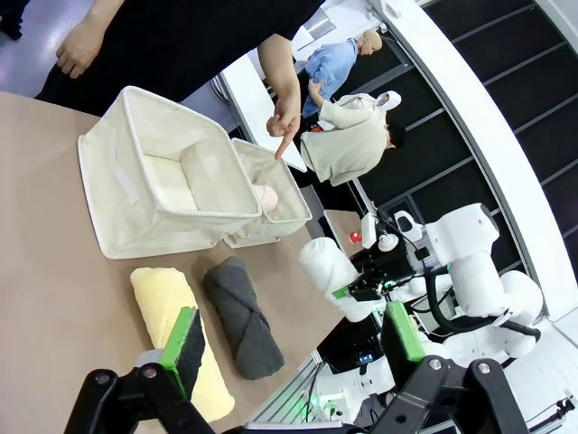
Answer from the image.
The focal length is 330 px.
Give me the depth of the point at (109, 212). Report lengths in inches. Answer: Approximately 16 inches.
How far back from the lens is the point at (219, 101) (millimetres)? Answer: Approximately 2731 millimetres.
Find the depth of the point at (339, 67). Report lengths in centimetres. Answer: Roughly 200 centimetres.
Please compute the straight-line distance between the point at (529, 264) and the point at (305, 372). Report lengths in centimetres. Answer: 405 centimetres or so.
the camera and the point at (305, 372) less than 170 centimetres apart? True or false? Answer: True
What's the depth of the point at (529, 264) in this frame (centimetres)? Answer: Looks like 352 centimetres.
